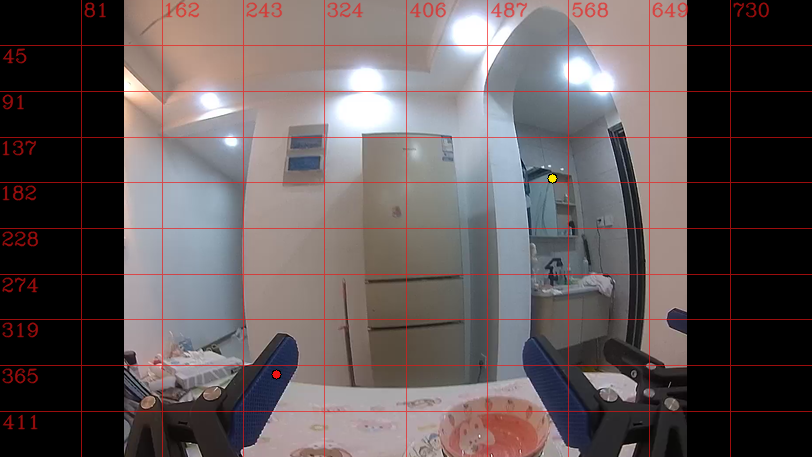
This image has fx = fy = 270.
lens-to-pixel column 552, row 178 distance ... 2.14 metres.
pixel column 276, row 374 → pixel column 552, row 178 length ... 2.53 metres.
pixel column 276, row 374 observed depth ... 0.08 metres.
